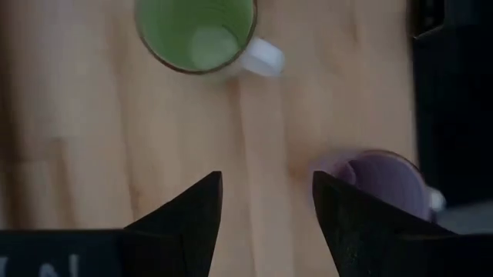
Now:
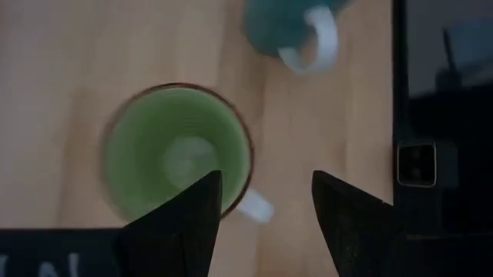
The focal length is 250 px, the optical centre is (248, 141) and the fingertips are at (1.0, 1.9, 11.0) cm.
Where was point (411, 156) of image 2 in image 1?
[425, 7]
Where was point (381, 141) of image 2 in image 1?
[396, 9]
